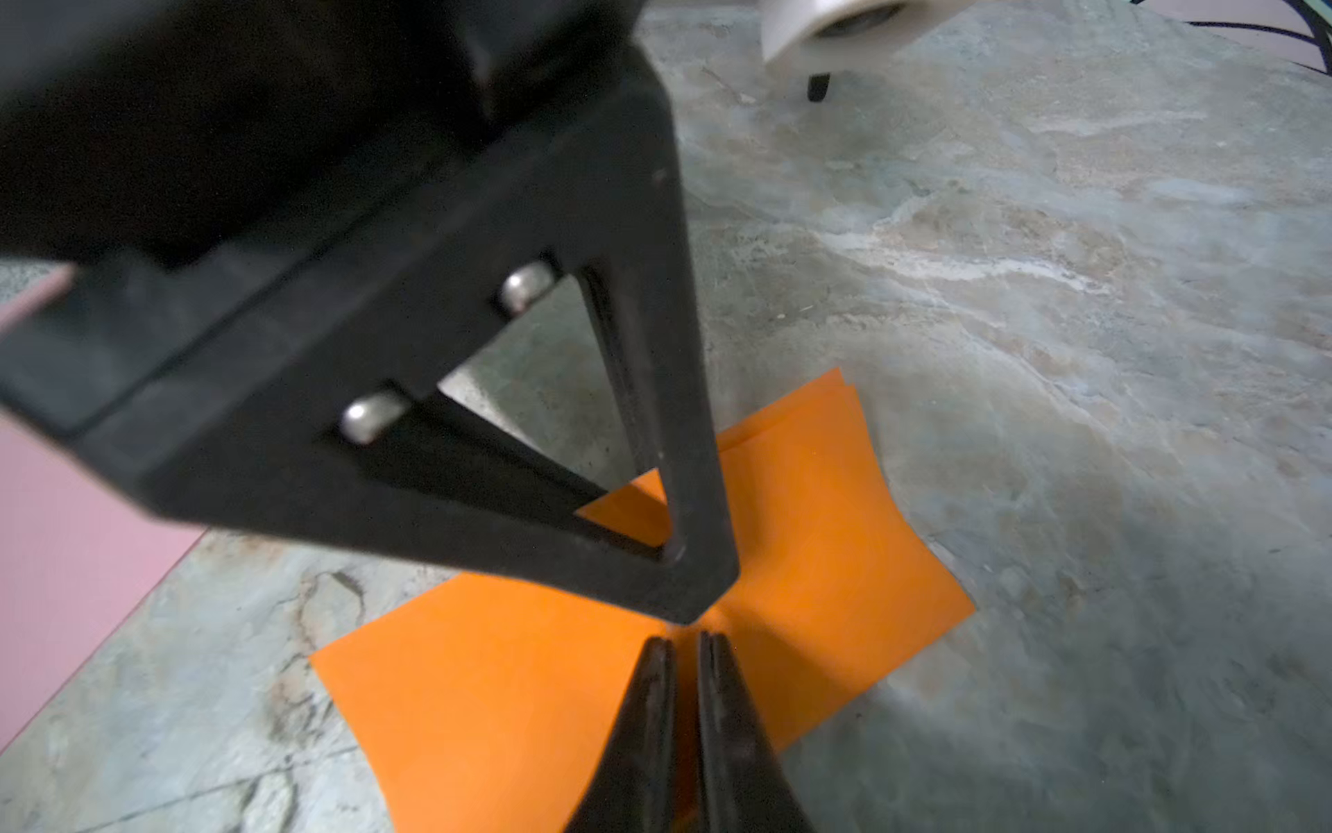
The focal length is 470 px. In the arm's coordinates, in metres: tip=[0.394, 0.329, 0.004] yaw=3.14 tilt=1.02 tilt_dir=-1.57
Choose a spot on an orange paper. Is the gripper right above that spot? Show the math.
Orange paper: pixel (504, 714)
Going straight down, the gripper lands at: (680, 677)
Gap right in the image ≈ -0.035 m
Gap up in the image ≈ -0.006 m
Image right, in the arm's axes = (cos(yaw), sin(yaw)) = (cos(3.14), sin(3.14)) = (-1.000, 0.002)
Image up, in the arm's axes = (-sin(yaw), cos(yaw)) = (-0.002, -1.000)
Move = gap right * image right + gap up * image up = -0.035 * (-1.000, 0.002) + (-0.006) * (-0.002, -1.000) = (0.035, 0.006) m
New position = tip + move = (0.394, 0.329) + (0.035, 0.006) = (0.429, 0.335) m
Distance to move = sqrt(0.035^2 + 0.006^2) = 0.036 m
Lined up (within 0.02 m)? 0.036 >= 0.02, so no
